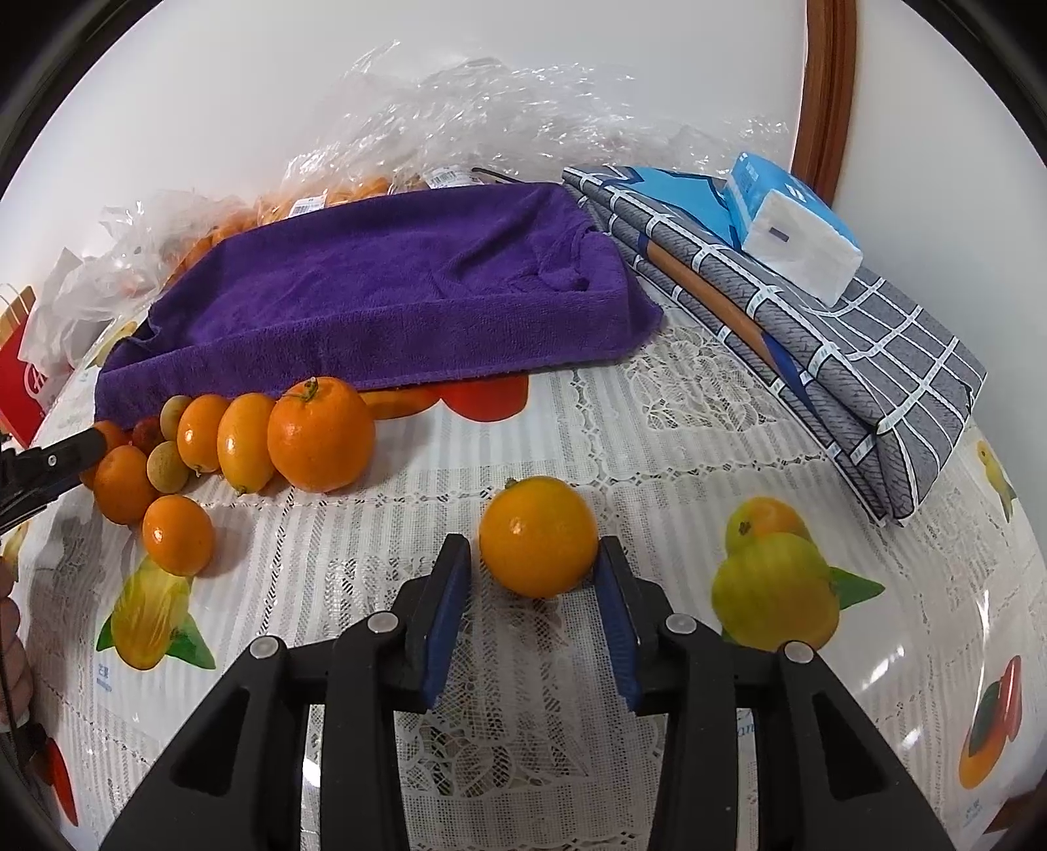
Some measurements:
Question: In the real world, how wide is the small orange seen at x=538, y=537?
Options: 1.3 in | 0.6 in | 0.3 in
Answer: 1.3 in

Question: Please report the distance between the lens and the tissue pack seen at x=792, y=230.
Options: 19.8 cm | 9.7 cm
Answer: 19.8 cm

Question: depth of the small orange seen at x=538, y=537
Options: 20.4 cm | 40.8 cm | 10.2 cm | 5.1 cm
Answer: 10.2 cm

